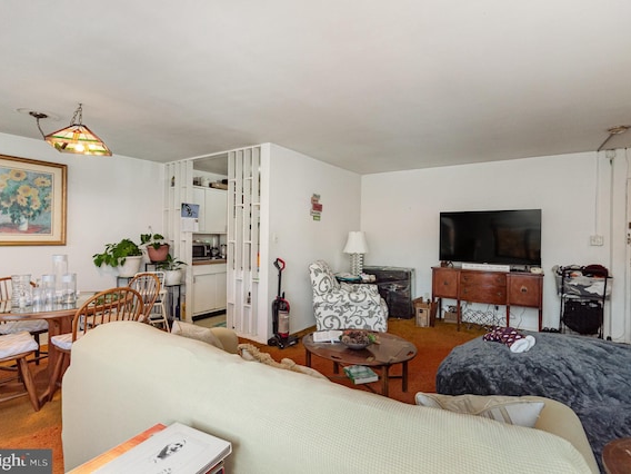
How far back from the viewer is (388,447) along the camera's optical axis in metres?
0.68

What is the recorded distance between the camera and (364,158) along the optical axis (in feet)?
15.3

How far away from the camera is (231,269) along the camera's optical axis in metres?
4.39

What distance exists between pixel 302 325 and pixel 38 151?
3711mm

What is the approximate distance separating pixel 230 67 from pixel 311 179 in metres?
2.50

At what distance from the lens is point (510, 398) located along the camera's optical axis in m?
1.00

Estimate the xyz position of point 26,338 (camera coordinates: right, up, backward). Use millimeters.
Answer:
(-2111, -744, -2560)

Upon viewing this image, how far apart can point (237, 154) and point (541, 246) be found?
4.19 metres

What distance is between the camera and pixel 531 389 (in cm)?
172

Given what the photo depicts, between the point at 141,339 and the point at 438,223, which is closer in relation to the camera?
the point at 141,339

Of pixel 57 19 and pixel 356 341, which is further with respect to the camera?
pixel 356 341

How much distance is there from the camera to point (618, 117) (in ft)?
9.52

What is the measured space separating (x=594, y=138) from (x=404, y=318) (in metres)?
3.24

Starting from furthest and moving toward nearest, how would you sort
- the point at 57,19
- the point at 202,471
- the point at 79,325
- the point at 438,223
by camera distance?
the point at 438,223 > the point at 79,325 > the point at 57,19 > the point at 202,471

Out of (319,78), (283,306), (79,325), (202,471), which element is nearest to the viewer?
(202,471)

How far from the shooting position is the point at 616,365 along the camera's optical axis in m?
1.71

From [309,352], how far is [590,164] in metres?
4.24

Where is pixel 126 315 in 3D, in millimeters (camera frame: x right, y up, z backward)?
(-1568, -651, -2868)

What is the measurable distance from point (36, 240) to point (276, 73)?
3521 millimetres

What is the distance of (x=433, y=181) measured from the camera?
17.0ft

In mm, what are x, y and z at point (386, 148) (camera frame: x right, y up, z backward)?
(880, 1093, -4111)

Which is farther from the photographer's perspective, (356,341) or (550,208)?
(550,208)

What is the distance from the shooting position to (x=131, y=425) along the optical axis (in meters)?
1.17
